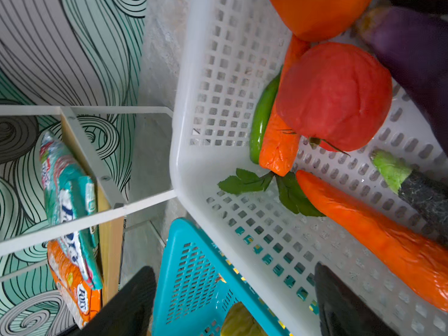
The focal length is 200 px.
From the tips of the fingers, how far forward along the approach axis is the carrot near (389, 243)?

Ignoring sideways offset, the carrot near (389, 243) is ahead of the fingertips along the gripper's axis by 4.3cm.

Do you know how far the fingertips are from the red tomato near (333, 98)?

The straight-line distance between the gripper tips and the red tomato near (333, 98) is 10.9cm.

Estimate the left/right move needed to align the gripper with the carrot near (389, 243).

The arm's lateral step to align the jaws with the carrot near (389, 243) is 11.4cm right.

